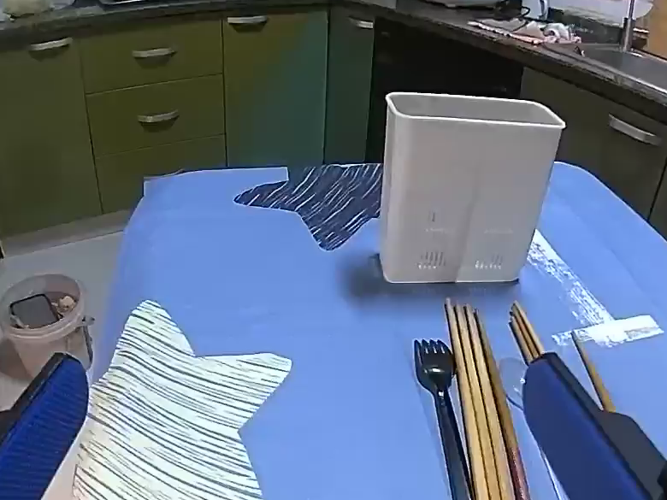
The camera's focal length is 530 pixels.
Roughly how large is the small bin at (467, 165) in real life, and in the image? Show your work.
True size ≈ 16.5 cm
Edge pixels: (468, 281), (476, 98)
Apparent size = sqrt((476 - 468)^2 + (281 - 98)^2) = 183 px
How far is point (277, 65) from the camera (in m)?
1.81
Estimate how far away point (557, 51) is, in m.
1.05
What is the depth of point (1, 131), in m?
1.46
